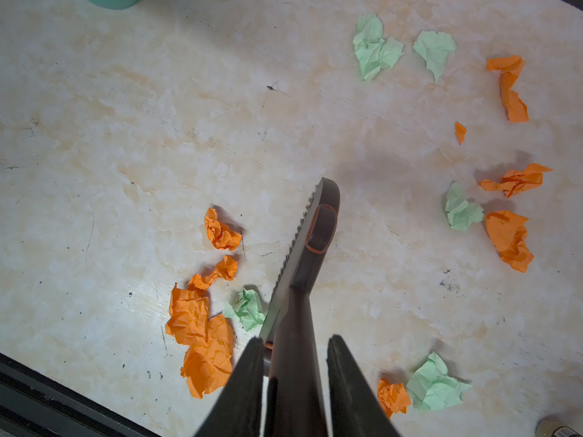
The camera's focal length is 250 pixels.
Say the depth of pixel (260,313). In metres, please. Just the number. 0.307
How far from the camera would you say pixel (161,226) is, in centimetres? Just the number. 30.9
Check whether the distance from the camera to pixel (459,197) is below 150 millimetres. nope
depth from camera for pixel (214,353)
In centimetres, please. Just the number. 29.7
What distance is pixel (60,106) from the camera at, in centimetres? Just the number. 31.1
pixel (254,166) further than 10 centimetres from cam yep
